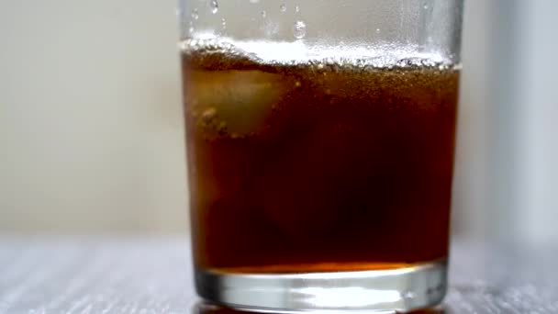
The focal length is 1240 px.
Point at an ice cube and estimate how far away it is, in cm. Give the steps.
Location: (234, 99)
Edges: (186, 102), (292, 87)
Span in pixels = √((292 − 186)² + (102 − 87)²) = 107 px
Real span ≈ 2.8 cm
Distance from the camera = focal length × real span / span in pixels = 1240 × 2.8 / 107 = 32.4 cm
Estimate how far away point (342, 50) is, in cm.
31.1
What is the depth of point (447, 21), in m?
0.33
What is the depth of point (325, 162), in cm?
31.8
